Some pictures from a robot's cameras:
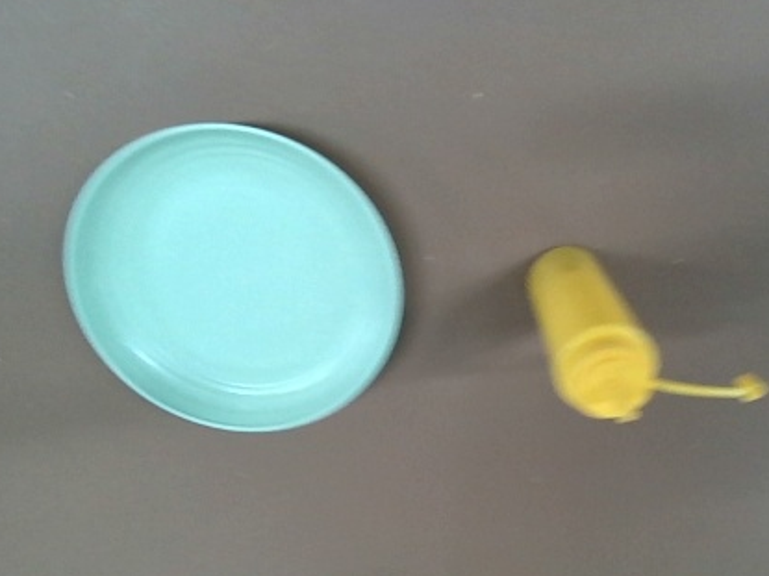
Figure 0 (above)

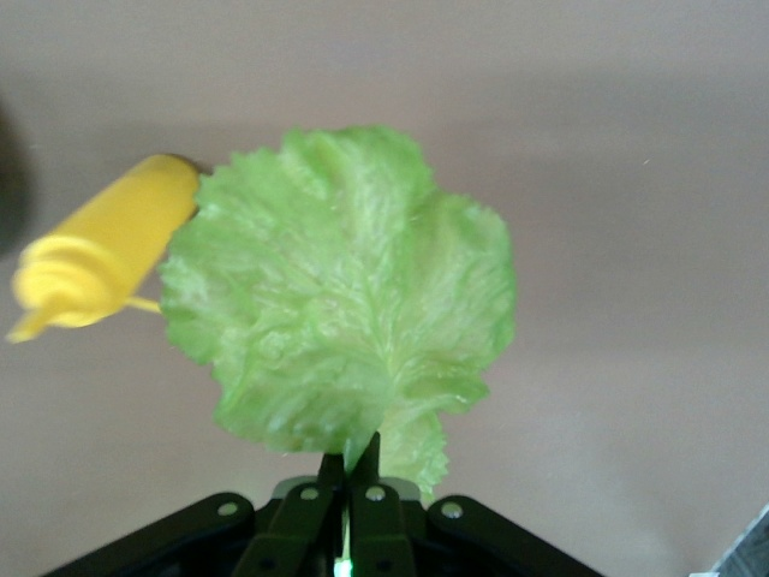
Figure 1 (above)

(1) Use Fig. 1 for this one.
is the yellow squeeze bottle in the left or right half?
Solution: left
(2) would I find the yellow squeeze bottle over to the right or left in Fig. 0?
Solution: right
